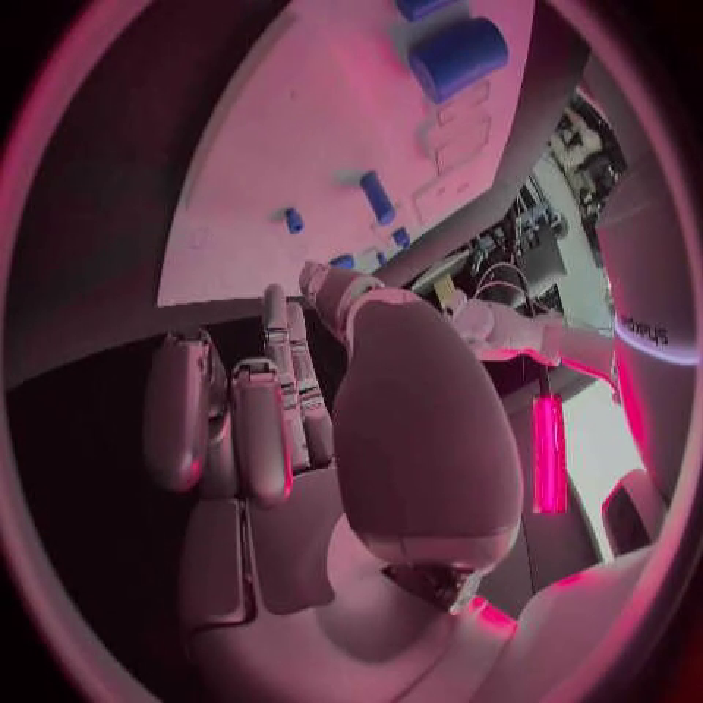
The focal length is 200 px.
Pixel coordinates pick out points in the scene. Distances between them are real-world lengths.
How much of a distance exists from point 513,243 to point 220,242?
0.957 m

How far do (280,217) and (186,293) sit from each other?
0.400ft

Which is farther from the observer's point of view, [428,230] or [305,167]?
[428,230]

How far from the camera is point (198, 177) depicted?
0.259ft

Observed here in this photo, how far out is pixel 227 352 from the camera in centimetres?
28.8

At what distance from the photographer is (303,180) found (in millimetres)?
127

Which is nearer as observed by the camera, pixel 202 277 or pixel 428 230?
pixel 202 277

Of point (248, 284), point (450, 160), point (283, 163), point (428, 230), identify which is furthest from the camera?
point (428, 230)

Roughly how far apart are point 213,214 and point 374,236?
0.226 meters

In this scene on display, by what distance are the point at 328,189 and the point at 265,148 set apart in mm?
69

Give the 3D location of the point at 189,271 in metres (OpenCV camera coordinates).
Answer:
(-0.149, -0.060, 0.145)

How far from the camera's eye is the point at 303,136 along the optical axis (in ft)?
0.313

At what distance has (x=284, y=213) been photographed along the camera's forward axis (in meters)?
0.149

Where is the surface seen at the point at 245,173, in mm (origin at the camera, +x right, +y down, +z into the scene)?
(-65, -90, 96)

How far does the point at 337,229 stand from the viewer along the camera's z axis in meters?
0.217

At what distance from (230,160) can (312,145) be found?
54 mm

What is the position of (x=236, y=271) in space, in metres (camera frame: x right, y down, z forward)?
(-0.123, -0.070, 0.192)

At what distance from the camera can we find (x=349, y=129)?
0.104 meters

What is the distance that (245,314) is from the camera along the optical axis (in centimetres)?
31.7

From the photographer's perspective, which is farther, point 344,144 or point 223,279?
point 223,279

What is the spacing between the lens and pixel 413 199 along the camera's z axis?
229mm

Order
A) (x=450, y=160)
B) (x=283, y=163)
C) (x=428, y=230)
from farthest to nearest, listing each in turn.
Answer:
(x=428, y=230) → (x=450, y=160) → (x=283, y=163)

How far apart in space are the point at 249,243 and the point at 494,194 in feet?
1.659
